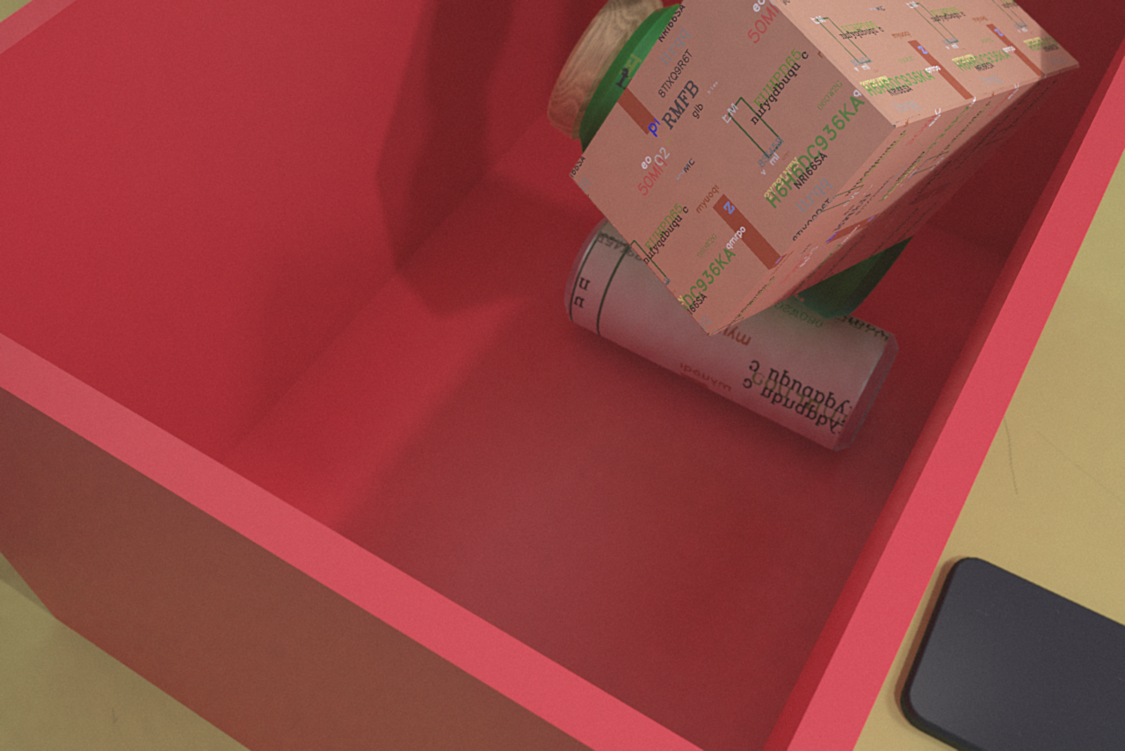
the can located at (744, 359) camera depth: 45 centimeters
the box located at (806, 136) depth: 27 centimeters
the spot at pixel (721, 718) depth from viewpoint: 41 centimeters
